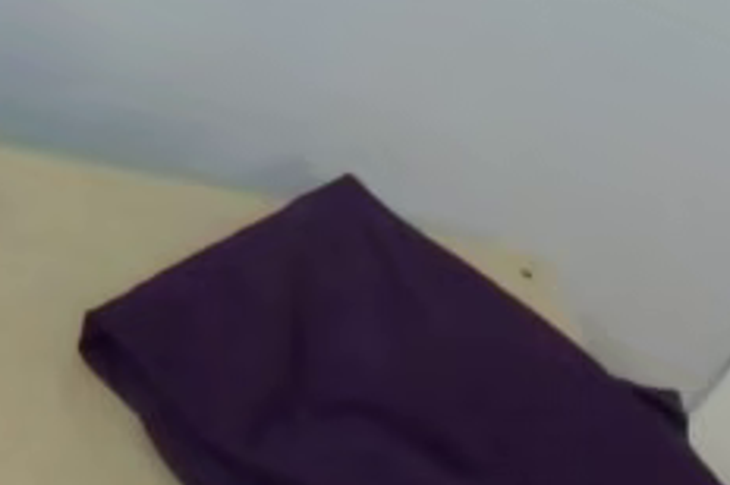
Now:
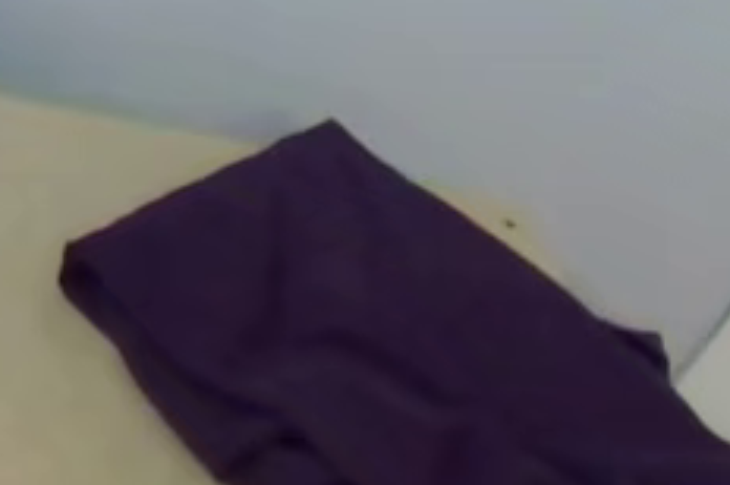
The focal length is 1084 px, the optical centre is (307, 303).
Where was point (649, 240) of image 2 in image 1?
[661, 283]
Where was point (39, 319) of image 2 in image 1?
[59, 387]
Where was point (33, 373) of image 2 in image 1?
[51, 440]
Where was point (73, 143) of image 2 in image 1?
[88, 199]
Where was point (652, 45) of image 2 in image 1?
[666, 91]
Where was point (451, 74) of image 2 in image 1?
[465, 121]
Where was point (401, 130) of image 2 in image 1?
[414, 178]
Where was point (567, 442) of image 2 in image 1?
out of view
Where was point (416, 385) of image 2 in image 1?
[436, 452]
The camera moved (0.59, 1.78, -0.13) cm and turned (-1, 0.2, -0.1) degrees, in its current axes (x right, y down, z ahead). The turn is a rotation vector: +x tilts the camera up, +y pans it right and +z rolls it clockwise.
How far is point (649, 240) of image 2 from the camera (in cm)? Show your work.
Same point in image 1: (661, 283)
Lens distortion: too large to triangulate
Depth by eye ≈ 75.4 cm
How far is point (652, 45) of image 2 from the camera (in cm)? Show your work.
Same point in image 1: (666, 91)
Lens distortion: too large to triangulate
Depth by eye ≈ 63.2 cm
